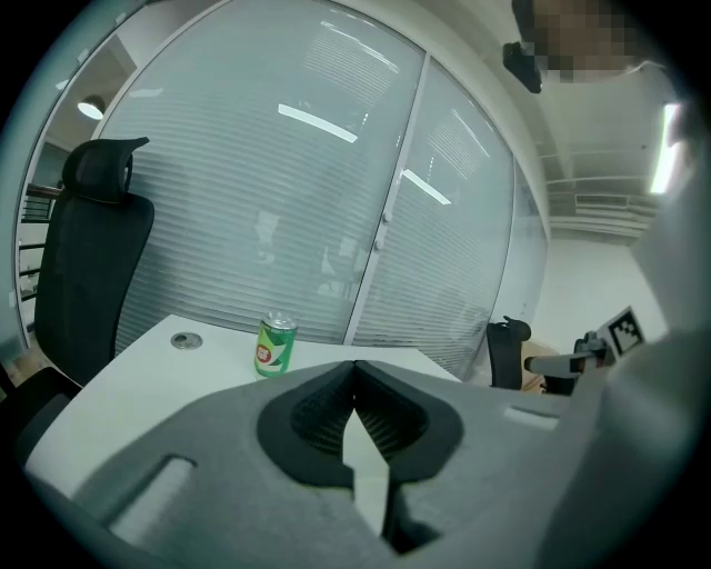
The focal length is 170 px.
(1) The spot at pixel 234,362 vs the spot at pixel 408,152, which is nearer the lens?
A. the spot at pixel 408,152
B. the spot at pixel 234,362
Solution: B
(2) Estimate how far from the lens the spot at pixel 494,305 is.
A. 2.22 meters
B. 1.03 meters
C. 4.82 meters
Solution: B
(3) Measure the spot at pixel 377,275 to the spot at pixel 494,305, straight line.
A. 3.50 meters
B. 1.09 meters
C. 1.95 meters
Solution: B
